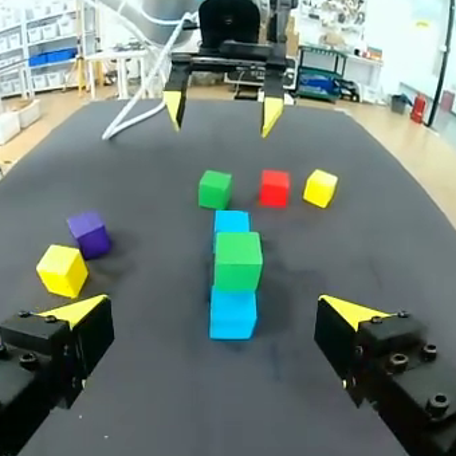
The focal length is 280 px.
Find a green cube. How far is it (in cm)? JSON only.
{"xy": [238, 264], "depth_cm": 17.4}
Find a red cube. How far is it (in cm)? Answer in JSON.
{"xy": [274, 180], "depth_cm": 31.6}
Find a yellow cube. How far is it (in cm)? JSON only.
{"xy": [62, 270], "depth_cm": 18.8}
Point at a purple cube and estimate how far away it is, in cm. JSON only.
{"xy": [89, 231], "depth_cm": 22.8}
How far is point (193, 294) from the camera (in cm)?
22.0
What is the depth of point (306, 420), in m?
0.135
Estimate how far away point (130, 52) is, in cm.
193.2
